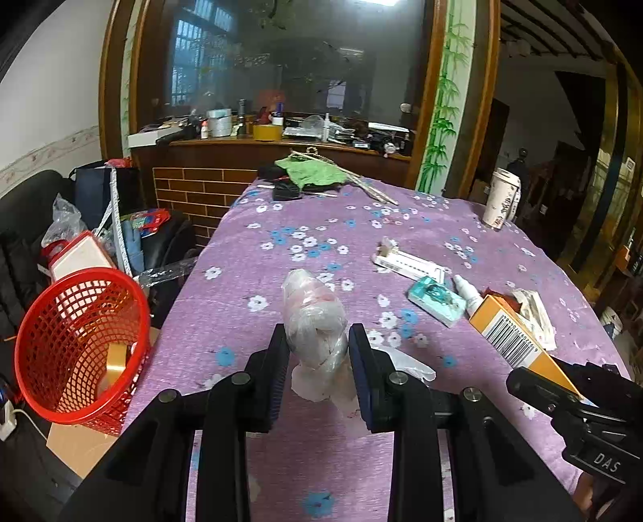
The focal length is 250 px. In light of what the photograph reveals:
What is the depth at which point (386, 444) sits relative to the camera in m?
0.166

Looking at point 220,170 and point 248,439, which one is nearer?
point 248,439

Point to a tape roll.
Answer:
(114, 361)

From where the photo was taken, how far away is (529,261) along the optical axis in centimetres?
47.1

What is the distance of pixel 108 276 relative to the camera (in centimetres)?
22.9

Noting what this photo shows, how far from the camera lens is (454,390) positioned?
21.1cm

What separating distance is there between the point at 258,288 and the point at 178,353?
132mm

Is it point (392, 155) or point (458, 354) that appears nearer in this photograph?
point (458, 354)

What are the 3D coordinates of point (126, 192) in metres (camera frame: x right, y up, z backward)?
(-0.853, 0.329, -0.810)

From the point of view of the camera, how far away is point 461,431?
0.052 m

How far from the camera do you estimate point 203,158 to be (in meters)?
0.812

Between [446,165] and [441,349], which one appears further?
[446,165]

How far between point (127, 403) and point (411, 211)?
0.649 m

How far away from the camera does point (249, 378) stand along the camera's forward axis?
0.257 feet

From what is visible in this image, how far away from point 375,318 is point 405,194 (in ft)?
1.719

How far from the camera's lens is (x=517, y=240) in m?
0.575

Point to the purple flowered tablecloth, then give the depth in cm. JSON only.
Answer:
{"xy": [281, 240], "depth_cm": 40.1}

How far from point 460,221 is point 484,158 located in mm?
4383

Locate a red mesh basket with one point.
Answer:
(80, 345)

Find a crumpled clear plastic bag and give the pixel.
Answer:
(314,317)

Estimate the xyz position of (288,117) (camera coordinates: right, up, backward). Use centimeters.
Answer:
(-12.3, 59.5, -84.7)

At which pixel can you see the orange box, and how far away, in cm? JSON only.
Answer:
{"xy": [514, 337], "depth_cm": 11.8}
